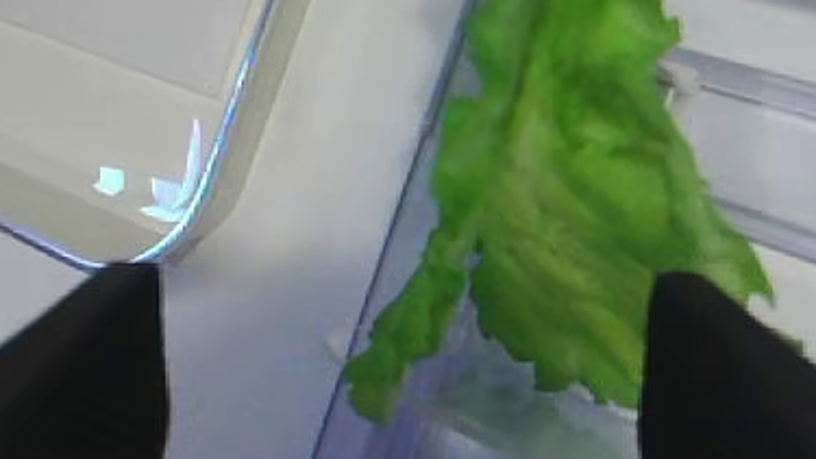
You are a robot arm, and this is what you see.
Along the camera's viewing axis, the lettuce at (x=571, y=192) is 16 centimeters out.
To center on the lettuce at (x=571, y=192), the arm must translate right.
